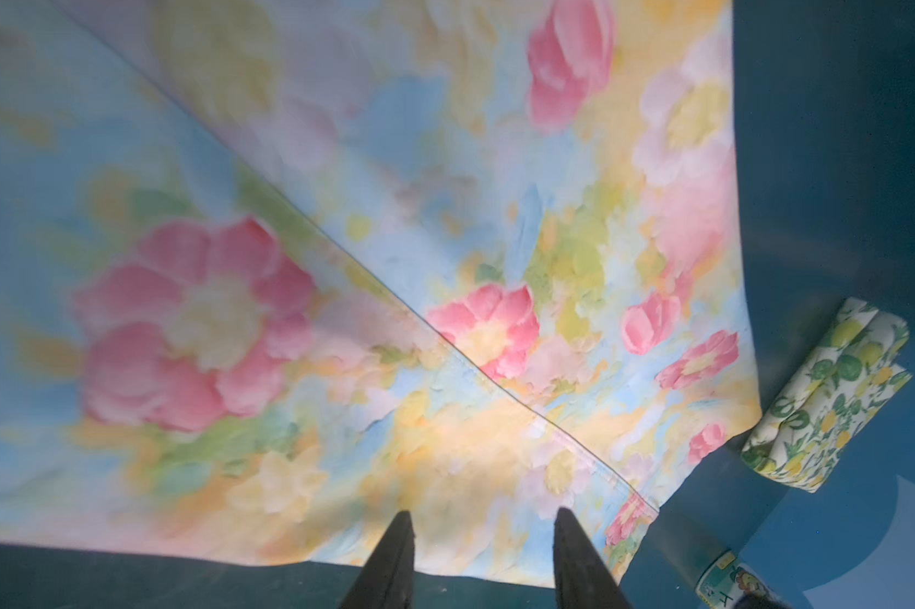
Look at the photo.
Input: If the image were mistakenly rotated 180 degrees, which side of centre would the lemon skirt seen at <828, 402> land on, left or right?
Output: left
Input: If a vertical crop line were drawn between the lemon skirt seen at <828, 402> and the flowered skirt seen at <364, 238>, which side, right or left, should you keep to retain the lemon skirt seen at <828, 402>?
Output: right
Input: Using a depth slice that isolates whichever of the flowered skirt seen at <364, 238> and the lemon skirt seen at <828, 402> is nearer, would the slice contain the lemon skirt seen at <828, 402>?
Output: no
